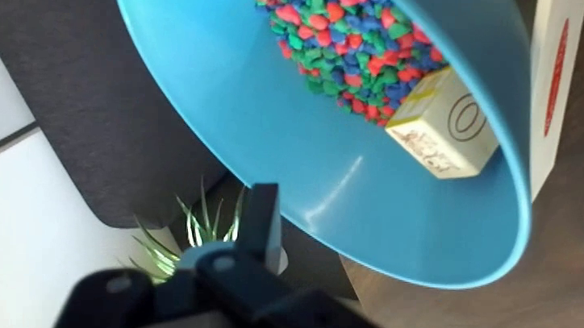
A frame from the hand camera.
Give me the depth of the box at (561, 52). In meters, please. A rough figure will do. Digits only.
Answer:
0.23
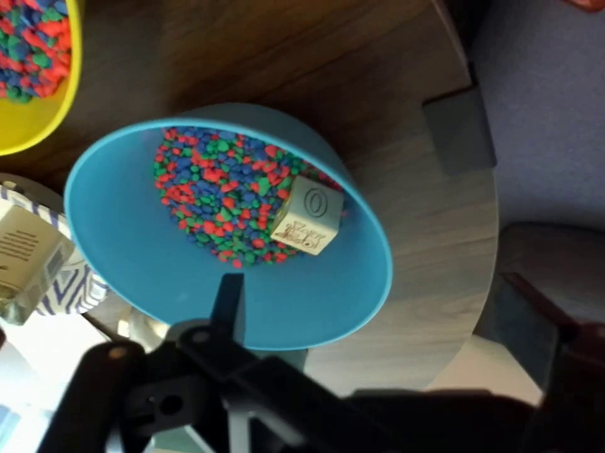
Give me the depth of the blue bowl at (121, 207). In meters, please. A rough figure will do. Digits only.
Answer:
0.27
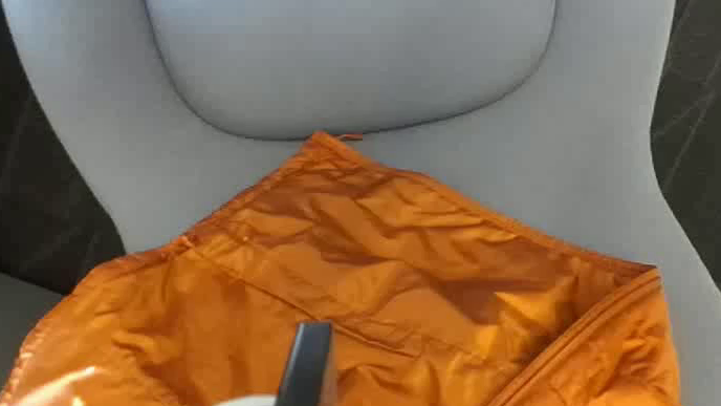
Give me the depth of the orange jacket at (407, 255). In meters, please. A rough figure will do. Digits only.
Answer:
0.75
